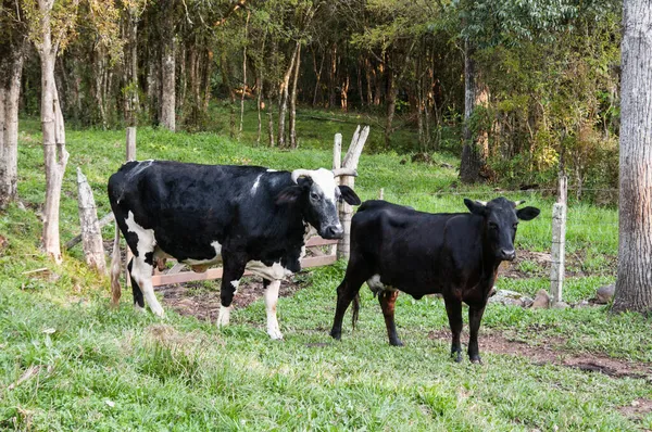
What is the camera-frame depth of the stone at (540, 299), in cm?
1146.9
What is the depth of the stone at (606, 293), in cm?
1153.1
